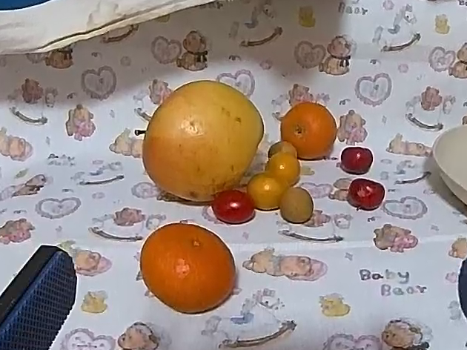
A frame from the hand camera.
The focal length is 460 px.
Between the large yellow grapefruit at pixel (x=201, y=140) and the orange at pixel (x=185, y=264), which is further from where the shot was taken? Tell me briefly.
the large yellow grapefruit
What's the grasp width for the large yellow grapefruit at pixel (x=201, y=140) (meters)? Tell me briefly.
Just about 0.075m.
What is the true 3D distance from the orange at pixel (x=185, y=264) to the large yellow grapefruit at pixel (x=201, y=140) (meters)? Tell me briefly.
Around 0.100m.
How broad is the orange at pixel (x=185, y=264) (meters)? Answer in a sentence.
I'd put it at 0.051m.
